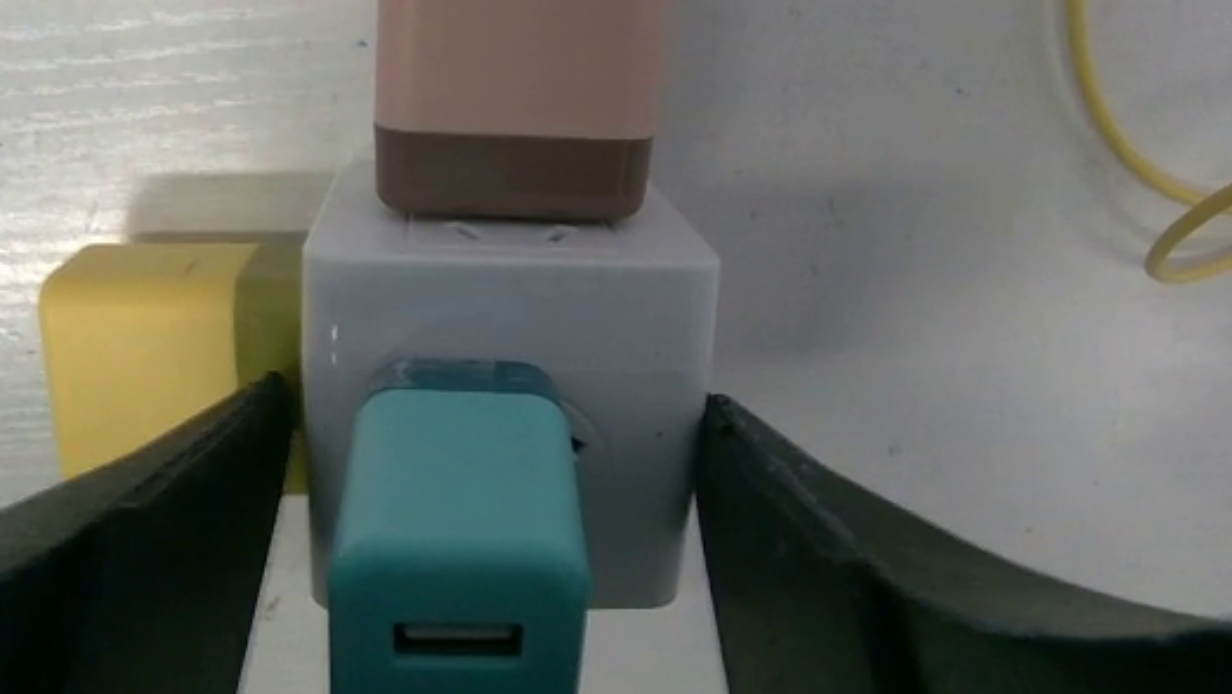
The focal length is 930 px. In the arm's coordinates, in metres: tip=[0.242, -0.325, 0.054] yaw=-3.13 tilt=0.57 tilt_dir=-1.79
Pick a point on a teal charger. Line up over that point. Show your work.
Teal charger: at (461, 562)
Spot straight below the gripper: (490, 408)
Gap right in the picture ≈ -0.009 m
Gap up in the picture ≈ 0.012 m (measured parallel to the ground, though from here the point appears below the landing spot)
Picture right, in the arm's axes = (cos(yaw), sin(yaw)) = (cos(-3.13), sin(-3.13)) = (-1.000, -0.012)
Picture up, in the arm's axes = (-sin(yaw), cos(yaw)) = (0.012, -1.000)
Move = gap right × picture right + gap up × picture up = -0.009 × (-1.000, -0.012) + 0.012 × (0.012, -1.000) = (0.009, -0.012) m
Target = tip + move = (0.242, -0.325) + (0.009, -0.012) = (0.251, -0.337) m
Length of the move = √(0.009² + (-0.012)²) = 0.015 m
Lined up before moving (within 0.02 m)? 0.015 < 0.02, so yes
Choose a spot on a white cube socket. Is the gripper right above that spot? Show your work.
White cube socket: at (607, 305)
Spot straight below the gripper: (490, 408)
Gap right in the picture ≈ 0.014 m
Gap up in the picture ≈ 0.023 m
Picture right, in the arm's axes = (cos(yaw), sin(yaw)) = (cos(-3.13), sin(-3.13)) = (-1.000, -0.012)
Picture up, in the arm's axes = (-sin(yaw), cos(yaw)) = (0.012, -1.000)
Move = gap right × picture right + gap up × picture up = 0.014 × (-1.000, -0.012) + 0.023 × (0.012, -1.000) = (-0.014, -0.023) m
Target = tip + move = (0.242, -0.325) + (-0.014, -0.023) = (0.228, -0.348) m
Length of the move = √((-0.014)² + (-0.023)²) = 0.027 m
Lined up (within 0.02 m)? 0.027 ≥ 0.02, so no
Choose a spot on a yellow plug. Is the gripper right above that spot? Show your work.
Yellow plug: at (156, 326)
Spot straight below the gripper: (490, 408)
Gap right in the picture ≈ -0.053 m
Gap up in the picture ≈ 0.012 m
Picture right, in the arm's axes = (cos(yaw), sin(yaw)) = (cos(-3.13), sin(-3.13)) = (-1.000, -0.012)
Picture up, in the arm's axes = (-sin(yaw), cos(yaw)) = (0.012, -1.000)
Move = gap right × picture right + gap up × picture up = -0.053 × (-1.000, -0.012) + 0.012 × (0.012, -1.000) = (0.053, -0.011) m
Target = tip + move = (0.242, -0.325) + (0.053, -0.011) = (0.295, -0.336) m
Length of the move = √(0.053² + (-0.011)²) = 0.054 m
Lined up (within 0.02 m)? 0.054 ≥ 0.02, so no
